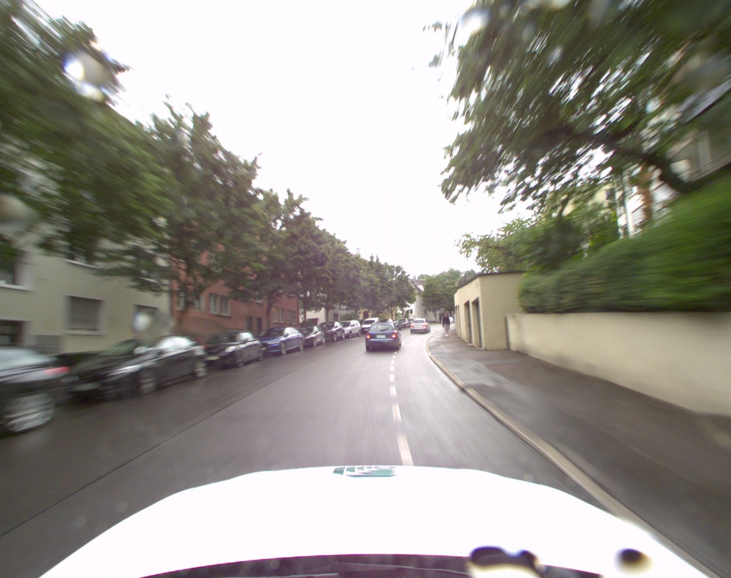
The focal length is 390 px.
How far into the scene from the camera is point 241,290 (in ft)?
81.2

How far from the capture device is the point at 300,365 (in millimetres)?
14006

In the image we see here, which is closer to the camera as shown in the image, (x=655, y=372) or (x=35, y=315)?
(x=655, y=372)

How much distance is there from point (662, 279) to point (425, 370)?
278 inches

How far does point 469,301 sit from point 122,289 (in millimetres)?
16768

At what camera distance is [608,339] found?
291 inches

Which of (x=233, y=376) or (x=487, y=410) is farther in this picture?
(x=233, y=376)

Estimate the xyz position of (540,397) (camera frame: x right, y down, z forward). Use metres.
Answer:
(2.95, 1.82, 6.43)

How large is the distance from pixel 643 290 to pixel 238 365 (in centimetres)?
1280

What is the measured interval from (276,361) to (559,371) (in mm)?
10841

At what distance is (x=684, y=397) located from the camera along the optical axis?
5399 millimetres

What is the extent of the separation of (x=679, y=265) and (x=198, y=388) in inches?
393

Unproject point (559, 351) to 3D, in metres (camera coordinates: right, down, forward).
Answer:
(4.98, 1.60, 9.92)

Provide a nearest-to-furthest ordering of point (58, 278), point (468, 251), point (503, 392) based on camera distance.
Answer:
point (503, 392) < point (58, 278) < point (468, 251)

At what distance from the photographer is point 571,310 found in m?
9.17

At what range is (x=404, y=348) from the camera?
65.6 feet

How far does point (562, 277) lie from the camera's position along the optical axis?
8827mm

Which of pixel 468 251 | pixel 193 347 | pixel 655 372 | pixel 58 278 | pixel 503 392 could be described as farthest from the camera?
pixel 468 251

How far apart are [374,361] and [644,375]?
29.8ft

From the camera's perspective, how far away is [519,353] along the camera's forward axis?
529 inches

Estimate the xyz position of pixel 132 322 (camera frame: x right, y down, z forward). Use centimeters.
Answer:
(-1122, 162, 1829)

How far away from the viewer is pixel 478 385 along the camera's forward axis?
8.12 m

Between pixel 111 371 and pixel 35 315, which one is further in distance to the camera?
pixel 35 315
